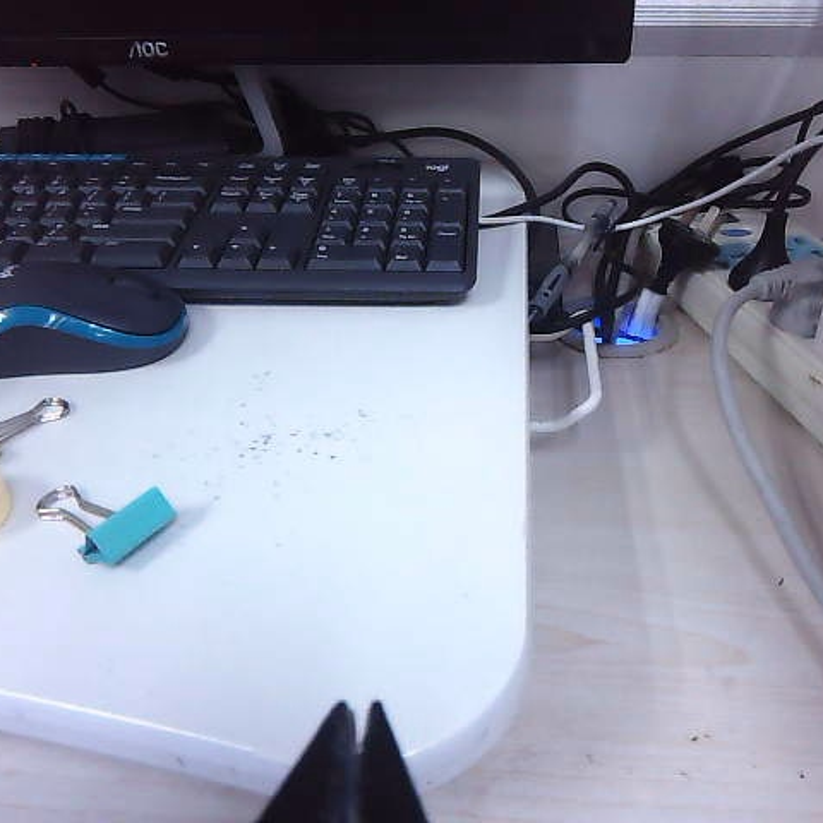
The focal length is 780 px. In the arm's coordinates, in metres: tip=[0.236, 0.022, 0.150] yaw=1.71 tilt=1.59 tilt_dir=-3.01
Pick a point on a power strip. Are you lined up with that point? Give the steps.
Power strip: at (818, 393)
Going straight down, the gripper lands: below the image
Gap right in the image ≈ 0.184 m
Gap up in the image ≈ 0.265 m
Image right, in the arm's axes = (cos(yaw), sin(yaw)) = (cos(1.71), sin(1.71)) = (-0.139, 0.990)
Image up, in the arm's axes = (-sin(yaw), cos(yaw)) = (-0.990, -0.139)
Move = gap right · image right + gap up · image up = 0.184 · (-0.139, 0.990) + 0.265 · (-0.990, -0.139) = (-0.288, 0.145) m
New position = tip + move = (0.236, 0.022) + (-0.288, 0.145) = (-0.052, 0.167) m
Distance to move = √((-0.288)² + 0.145²) = 0.322 m
Lined up (within 0.02 m)? 0.322 ≥ 0.02, so no
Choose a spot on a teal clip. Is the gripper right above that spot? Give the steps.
Teal clip: at (124, 525)
Going straight down, the gripper lands: below the image
Gap right in the image ≈ -0.088 m
Gap up in the image ≈ 0.120 m
Image right, in the arm's axes = (cos(yaw), sin(yaw)) = (cos(1.71), sin(1.71)) = (-0.139, 0.990)
Image up, in the arm's axes = (-sin(yaw), cos(yaw)) = (-0.990, -0.139)
Move = gap right · image right + gap up · image up = -0.088 · (-0.139, 0.990) + 0.120 · (-0.990, -0.139) = (-0.107, -0.104) m
New position = tip + move = (0.236, 0.022) + (-0.107, -0.104) = (0.129, -0.082) m
Distance to move = √((-0.107)² + (-0.104)²) = 0.149 m
Lined up (within 0.02 m)? 0.149 ≥ 0.02, so no
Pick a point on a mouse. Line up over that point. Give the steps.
Mouse: at (59, 321)
Going straight down, the gripper lands: below the image
Gap right in the image ≈ -0.148 m
Gap up in the image ≈ 0.224 m
Image right, in the arm's axes = (cos(yaw), sin(yaw)) = (cos(1.71), sin(1.71)) = (-0.139, 0.990)
Image up, in the arm's axes = (-sin(yaw), cos(yaw)) = (-0.990, -0.139)
Move = gap right · image right + gap up · image up = -0.148 · (-0.139, 0.990) + 0.224 · (-0.990, -0.139) = (-0.201, -0.178) m
New position = tip + move = (0.236, 0.022) + (-0.201, -0.178) = (0.035, -0.156) m
Distance to move = √((-0.201)² + (-0.178)²) = 0.268 m
Lined up already (within 0.02 m)? 0.268 ≥ 0.02, so no
